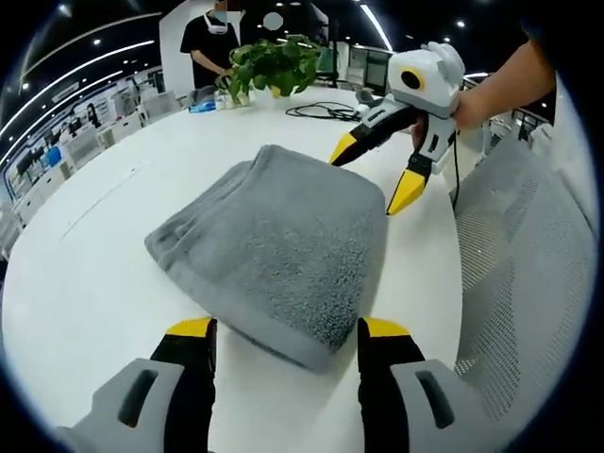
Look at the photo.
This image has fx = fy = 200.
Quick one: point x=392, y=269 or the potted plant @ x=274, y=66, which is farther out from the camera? The potted plant @ x=274, y=66
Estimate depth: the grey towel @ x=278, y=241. Approximately 5.5 in
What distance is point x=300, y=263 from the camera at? Approximately 5.0 in
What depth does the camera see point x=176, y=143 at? Approximately 16.4 in
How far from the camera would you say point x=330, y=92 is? Approximately 42.0 in
